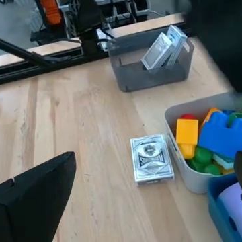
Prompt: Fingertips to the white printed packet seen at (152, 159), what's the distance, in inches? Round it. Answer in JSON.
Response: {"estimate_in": 11}

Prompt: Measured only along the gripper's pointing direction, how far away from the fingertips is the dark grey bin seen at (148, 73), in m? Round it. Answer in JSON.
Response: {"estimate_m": 0.43}

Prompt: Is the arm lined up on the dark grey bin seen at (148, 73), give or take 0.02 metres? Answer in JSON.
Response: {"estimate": false}

